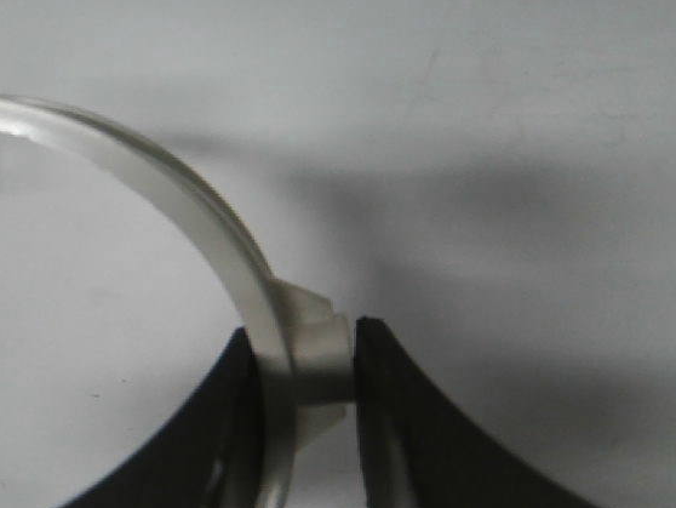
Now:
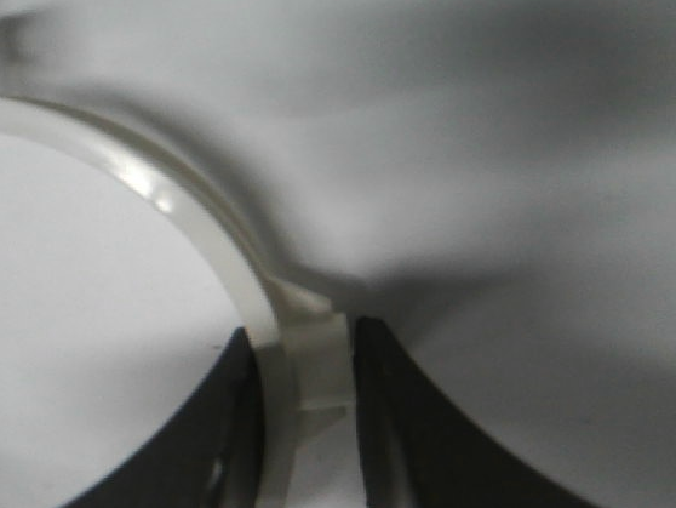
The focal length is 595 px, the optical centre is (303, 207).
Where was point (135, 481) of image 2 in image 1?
on the gripper
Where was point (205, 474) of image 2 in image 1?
on the gripper
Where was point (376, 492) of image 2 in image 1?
on the gripper
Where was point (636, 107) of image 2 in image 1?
[379, 271]
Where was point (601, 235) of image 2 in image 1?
hidden
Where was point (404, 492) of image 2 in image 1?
on the gripper
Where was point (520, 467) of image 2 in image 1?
on the gripper
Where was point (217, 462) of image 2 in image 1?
on the gripper
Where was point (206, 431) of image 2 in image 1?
on the gripper
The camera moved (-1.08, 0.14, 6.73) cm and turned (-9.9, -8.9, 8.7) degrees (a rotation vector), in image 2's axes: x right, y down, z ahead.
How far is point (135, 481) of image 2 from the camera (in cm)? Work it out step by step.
Same point in image 1: it moves with the camera, so can't triangulate
Depth ≈ 6.7 cm
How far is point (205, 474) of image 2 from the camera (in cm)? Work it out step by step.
Same point in image 1: it moves with the camera, so can't triangulate
Depth ≈ 6.8 cm
